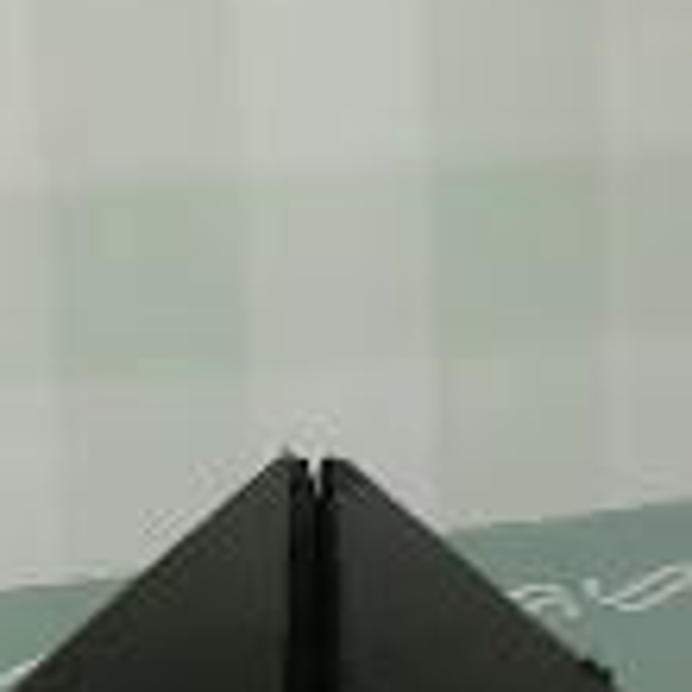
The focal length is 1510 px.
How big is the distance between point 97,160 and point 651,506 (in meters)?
0.142

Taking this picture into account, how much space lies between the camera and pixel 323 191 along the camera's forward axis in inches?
11.86

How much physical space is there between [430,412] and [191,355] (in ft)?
0.171

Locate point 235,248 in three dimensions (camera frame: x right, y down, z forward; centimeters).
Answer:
(-2.2, -1.9, 29.8)

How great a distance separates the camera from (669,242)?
0.325m

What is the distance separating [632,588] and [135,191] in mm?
140

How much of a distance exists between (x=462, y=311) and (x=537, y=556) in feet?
0.186

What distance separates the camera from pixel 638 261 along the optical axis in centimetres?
32.3

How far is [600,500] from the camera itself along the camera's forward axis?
12.95 inches

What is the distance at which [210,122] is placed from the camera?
0.293 m

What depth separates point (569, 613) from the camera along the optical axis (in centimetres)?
33.1

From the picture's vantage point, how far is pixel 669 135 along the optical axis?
1.052ft

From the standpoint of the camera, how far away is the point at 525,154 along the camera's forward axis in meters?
0.312

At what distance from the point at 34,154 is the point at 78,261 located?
2.2 cm

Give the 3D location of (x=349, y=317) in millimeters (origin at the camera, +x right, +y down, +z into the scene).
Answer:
(1, -6, 307)

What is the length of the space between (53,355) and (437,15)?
0.102 meters

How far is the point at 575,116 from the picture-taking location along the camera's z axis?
314 millimetres

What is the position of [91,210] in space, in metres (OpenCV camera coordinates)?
(-0.049, -0.026, 0.289)
